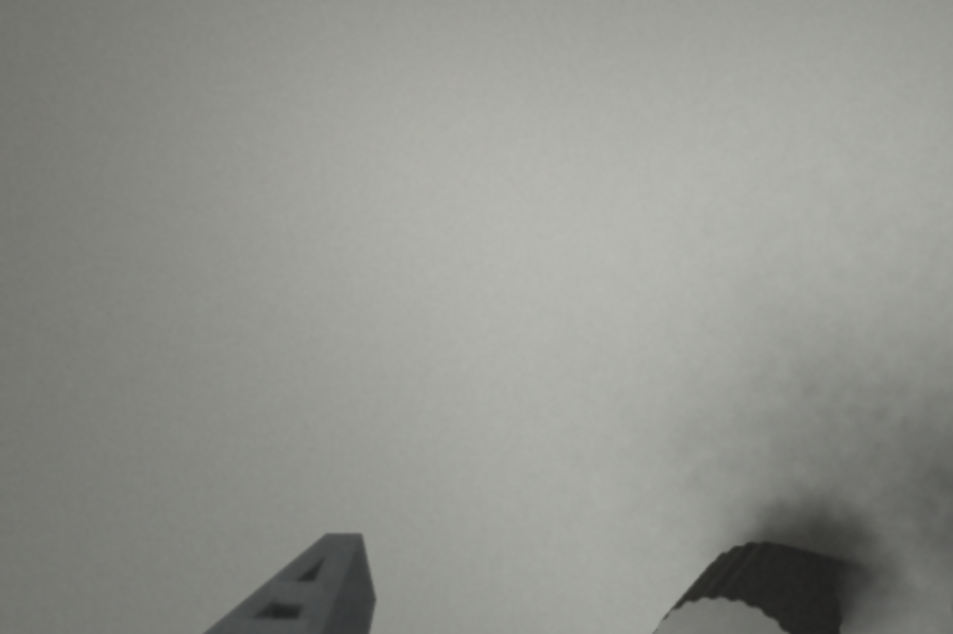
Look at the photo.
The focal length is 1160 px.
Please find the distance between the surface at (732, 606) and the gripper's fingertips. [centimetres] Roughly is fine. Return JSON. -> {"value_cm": 5}
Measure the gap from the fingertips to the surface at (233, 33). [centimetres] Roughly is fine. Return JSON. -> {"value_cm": 16}
